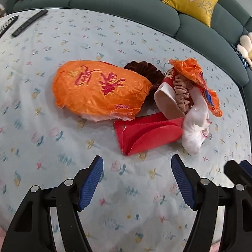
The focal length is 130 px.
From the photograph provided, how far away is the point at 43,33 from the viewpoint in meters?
0.211

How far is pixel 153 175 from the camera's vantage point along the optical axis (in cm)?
17.5

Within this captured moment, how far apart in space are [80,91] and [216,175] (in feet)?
0.943

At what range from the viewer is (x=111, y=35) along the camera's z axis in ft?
0.829

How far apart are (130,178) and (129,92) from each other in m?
0.116

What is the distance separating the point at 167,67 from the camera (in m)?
0.260

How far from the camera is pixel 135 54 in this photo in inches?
9.79

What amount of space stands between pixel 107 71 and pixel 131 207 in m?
0.190

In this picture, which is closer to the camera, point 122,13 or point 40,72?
point 40,72

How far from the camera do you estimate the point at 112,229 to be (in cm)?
13.6

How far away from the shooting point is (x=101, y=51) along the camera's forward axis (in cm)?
22.8

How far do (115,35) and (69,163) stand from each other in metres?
0.293

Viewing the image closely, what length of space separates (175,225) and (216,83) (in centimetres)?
38.3

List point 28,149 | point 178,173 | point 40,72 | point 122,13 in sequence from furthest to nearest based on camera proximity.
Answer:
point 122,13
point 40,72
point 28,149
point 178,173

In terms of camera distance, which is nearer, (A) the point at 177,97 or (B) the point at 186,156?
(A) the point at 177,97

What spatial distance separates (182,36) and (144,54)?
552 millimetres

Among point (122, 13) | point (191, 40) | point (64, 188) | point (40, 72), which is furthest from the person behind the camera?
point (191, 40)

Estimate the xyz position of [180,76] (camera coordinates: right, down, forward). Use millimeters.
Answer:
(78, -73, 164)

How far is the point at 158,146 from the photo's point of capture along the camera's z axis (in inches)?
7.37

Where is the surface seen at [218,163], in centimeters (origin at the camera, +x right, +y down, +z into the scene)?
(19.5, 8.3, 21.2)

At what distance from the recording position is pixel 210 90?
20.3cm

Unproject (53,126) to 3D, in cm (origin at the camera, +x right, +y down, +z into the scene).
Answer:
(-10.3, 0.1, 16.3)

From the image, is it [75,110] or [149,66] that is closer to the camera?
[75,110]
